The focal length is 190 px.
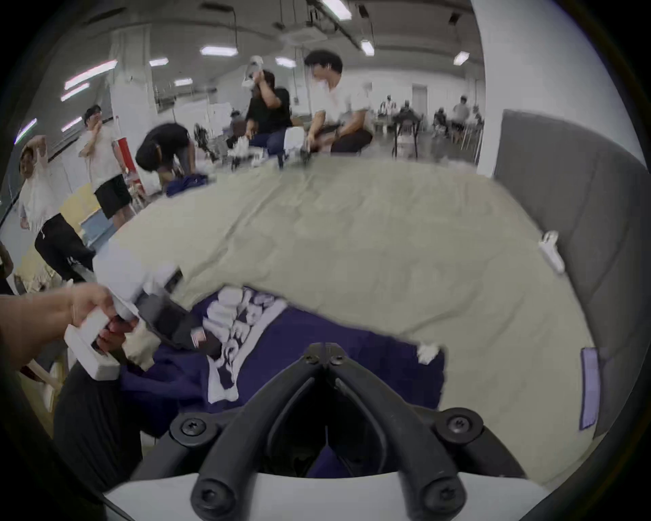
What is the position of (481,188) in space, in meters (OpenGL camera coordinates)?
(0.588, 0.274, -0.538)

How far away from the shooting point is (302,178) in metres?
0.662

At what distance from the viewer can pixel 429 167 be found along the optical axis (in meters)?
0.713

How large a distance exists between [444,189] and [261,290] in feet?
2.009

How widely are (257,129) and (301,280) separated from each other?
5.862ft

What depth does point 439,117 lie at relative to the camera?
4.765 m

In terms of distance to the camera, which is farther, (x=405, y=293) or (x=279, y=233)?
(x=279, y=233)

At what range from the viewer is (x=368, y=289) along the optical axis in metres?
0.277

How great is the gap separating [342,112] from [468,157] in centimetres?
371.0

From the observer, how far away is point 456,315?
0.222 m

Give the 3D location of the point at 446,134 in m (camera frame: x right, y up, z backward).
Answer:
(4.274, 4.492, -4.968)

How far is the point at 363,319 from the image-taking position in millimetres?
242

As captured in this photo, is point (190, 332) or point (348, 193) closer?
point (190, 332)

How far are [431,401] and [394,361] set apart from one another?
0.204ft

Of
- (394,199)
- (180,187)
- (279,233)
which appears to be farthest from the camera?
(180,187)

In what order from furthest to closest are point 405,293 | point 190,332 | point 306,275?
1. point 306,275
2. point 405,293
3. point 190,332

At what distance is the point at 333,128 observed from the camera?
119.2cm

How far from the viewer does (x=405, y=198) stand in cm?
48.0

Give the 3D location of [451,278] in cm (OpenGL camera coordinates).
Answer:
(20.5, -2.9, -27.0)

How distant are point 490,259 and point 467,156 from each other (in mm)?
4530

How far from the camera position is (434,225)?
14.89 inches

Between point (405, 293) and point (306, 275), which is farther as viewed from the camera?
point (306, 275)

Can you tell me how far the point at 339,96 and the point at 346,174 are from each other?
35.16 inches
